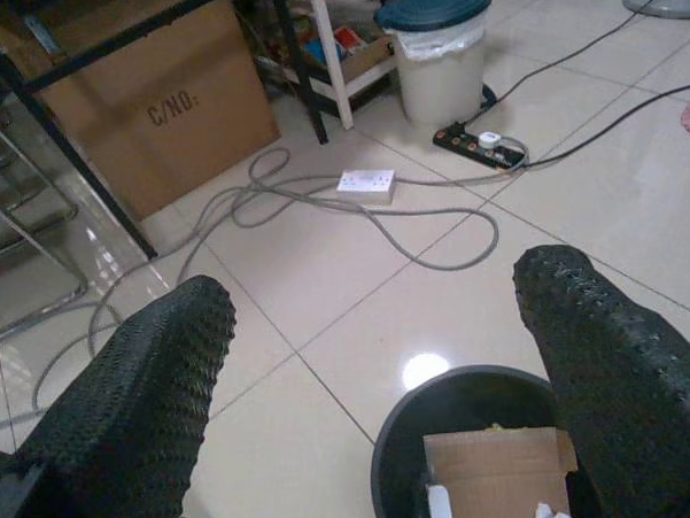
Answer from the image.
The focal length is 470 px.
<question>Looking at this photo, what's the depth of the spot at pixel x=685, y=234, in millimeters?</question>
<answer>Approximately 906 millimeters</answer>
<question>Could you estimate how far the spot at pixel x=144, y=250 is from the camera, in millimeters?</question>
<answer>Approximately 1170 millimeters</answer>
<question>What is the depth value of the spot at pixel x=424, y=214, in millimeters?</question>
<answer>Approximately 1090 millimeters</answer>
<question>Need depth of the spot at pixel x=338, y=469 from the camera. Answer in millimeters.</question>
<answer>Approximately 773 millimeters</answer>
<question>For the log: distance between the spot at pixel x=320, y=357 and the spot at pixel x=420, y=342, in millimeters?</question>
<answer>Approximately 195 millimeters</answer>
